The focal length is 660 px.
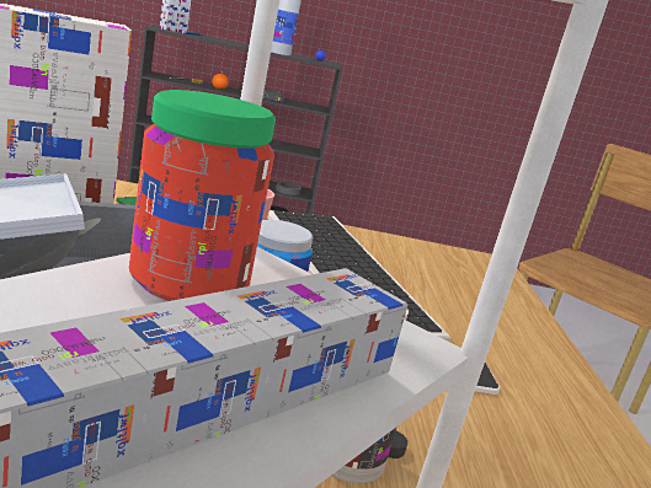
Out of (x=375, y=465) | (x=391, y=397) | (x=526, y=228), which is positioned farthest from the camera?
(x=375, y=465)

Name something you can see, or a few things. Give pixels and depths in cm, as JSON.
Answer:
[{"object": "jar", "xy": [201, 194], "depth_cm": 31.7}, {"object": "box", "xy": [39, 96], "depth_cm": 80.5}]

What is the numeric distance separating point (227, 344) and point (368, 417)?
8.1 centimetres

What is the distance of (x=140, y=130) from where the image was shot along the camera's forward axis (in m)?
2.63

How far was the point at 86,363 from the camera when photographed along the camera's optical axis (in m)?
0.21

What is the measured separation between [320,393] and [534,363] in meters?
0.63

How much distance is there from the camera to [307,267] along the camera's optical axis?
793mm

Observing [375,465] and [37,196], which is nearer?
[375,465]

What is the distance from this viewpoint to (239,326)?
9.93 inches

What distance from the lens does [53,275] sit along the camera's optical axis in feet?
1.12

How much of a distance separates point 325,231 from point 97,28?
18.93 inches

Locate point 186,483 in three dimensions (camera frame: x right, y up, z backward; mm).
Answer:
(-47, -82, -222)

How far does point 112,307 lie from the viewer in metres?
0.32

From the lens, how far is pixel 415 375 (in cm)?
32.6

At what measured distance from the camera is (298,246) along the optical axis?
769 millimetres

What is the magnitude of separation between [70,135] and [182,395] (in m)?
0.70

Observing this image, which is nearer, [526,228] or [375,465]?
[526,228]

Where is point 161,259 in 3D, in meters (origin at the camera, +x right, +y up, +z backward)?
(-0.083, -0.008, -0.330)
